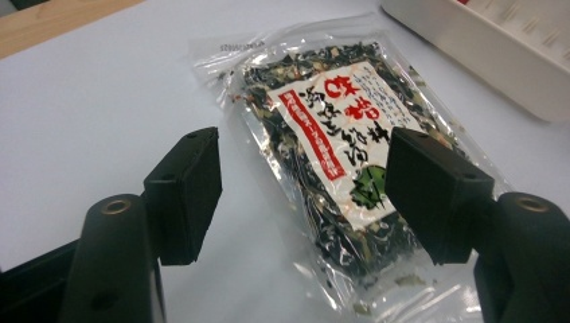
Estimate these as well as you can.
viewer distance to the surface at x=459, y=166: 8.1cm.
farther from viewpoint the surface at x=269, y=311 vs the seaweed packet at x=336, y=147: The seaweed packet at x=336, y=147.
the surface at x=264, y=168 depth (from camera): 19.6cm.
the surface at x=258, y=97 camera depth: 21.7cm.
